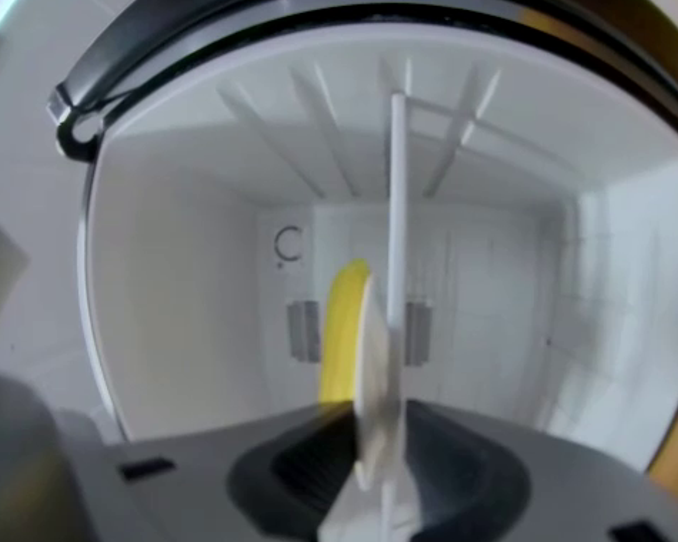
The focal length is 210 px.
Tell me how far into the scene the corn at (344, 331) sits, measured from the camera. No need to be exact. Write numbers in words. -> fourteen centimetres
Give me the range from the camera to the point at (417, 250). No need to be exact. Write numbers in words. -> twenty-four centimetres
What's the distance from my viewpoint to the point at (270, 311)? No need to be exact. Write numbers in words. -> twenty-nine centimetres
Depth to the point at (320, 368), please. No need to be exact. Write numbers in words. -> twenty-eight centimetres
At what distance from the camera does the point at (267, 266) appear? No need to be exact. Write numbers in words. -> twenty-nine centimetres
